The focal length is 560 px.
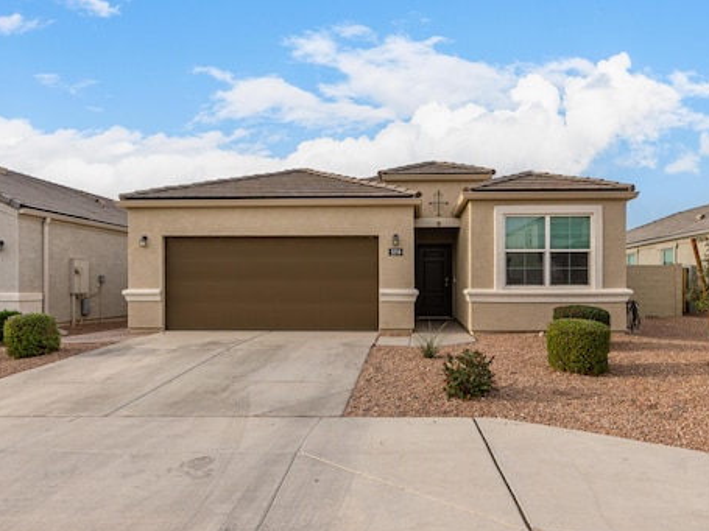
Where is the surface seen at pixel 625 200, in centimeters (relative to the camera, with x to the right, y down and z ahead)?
(630, -152, 1257)

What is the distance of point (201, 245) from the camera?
562 inches

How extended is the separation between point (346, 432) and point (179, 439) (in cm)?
170

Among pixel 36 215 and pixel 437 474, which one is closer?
pixel 437 474

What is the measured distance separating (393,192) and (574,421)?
8461 mm

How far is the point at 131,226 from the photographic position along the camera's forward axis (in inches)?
560

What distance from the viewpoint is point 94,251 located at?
18.3 meters

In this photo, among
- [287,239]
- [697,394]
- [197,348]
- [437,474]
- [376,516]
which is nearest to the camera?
[376,516]

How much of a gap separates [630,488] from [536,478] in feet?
2.34

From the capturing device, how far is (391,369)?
29.3ft

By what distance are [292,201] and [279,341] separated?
3.59 m

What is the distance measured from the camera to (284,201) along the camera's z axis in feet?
45.2

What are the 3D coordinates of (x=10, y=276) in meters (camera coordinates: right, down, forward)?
(-8.96, 0.30, 15.27)

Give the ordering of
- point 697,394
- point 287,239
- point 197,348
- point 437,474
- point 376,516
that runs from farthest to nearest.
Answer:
point 287,239, point 197,348, point 697,394, point 437,474, point 376,516

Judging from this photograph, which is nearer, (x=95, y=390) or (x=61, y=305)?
(x=95, y=390)

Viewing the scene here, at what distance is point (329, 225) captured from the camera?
45.1ft

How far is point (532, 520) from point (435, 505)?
0.70 m

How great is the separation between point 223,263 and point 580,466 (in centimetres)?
1097

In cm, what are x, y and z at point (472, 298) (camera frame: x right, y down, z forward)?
(279, 77, 1288)

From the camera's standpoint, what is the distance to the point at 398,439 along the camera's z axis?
5.54m

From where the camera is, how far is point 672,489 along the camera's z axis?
414 cm

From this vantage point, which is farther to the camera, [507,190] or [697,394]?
[507,190]

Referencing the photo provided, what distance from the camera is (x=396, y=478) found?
4520 millimetres
